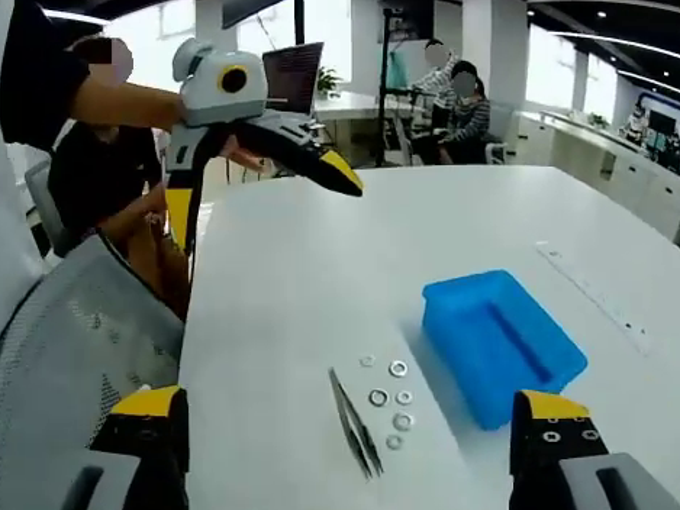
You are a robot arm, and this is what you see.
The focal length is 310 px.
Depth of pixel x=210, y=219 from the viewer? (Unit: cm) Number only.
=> 58.2
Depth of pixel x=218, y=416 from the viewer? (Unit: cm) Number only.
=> 24.3
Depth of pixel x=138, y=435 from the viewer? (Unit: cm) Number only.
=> 6.6
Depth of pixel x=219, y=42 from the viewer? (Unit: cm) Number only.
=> 323.5
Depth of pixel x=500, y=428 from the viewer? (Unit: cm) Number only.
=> 22.1
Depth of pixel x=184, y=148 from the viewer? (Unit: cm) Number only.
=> 21.7
